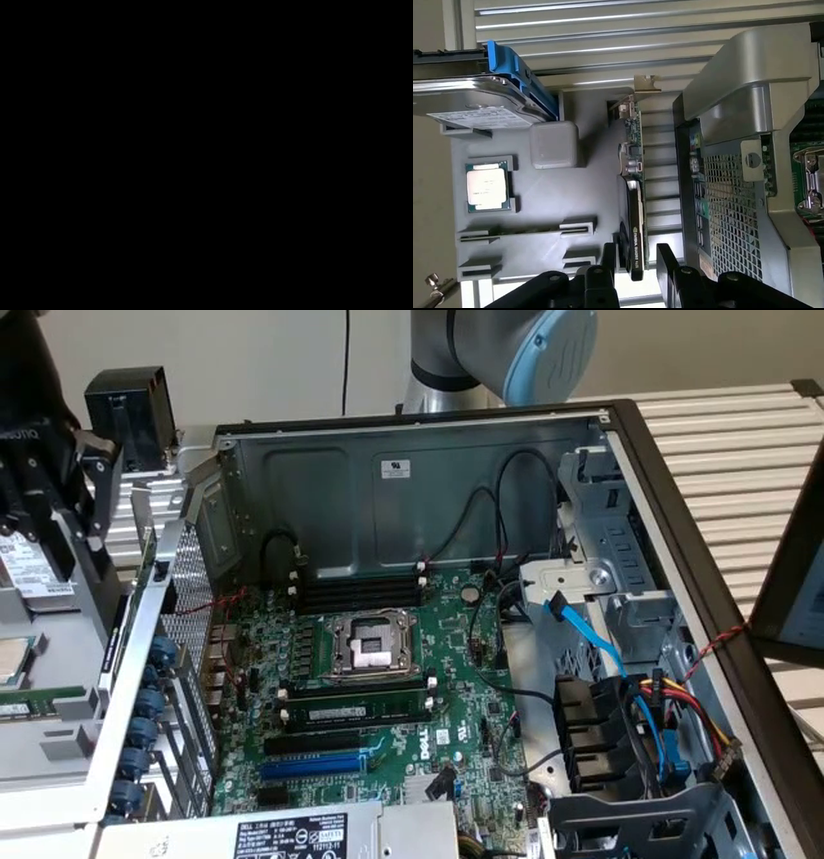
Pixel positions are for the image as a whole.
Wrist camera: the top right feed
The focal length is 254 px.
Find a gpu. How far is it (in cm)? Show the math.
Location: (632, 224)
Opposite edges: (624, 97), (633, 280)
Apparent size = sqrt((633 - 624)^2 + (280 - 97)^2) = 183 px
Actual size ≈ 15.7 cm
Depth = focal length * actual size / apparent size = 254 * 15.7 / 183 = 21.8 cm
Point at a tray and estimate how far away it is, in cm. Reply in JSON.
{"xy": [542, 212], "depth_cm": 28.7}
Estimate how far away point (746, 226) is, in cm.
17.0
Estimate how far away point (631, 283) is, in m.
0.293
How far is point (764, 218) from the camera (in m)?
0.146
